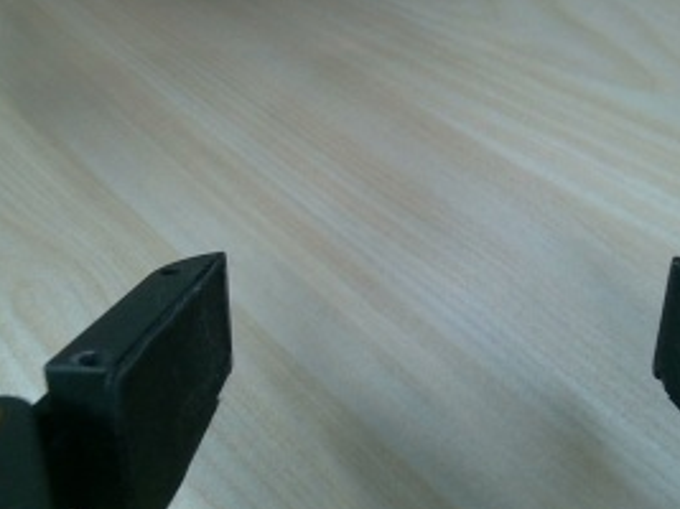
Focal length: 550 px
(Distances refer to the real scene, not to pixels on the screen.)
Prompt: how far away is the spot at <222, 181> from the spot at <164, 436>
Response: Around 101 millimeters.

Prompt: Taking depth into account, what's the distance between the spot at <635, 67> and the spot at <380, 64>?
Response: Around 80 millimeters.

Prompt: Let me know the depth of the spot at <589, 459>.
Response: Around 115 millimeters.

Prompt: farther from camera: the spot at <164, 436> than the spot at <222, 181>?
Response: No.

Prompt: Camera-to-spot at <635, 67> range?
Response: Around 163 millimeters.

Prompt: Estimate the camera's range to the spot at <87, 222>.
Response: Around 164 millimeters.

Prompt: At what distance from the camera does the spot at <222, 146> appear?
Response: Around 171 millimeters.

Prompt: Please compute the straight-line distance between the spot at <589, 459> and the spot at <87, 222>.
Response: Around 145 millimeters.

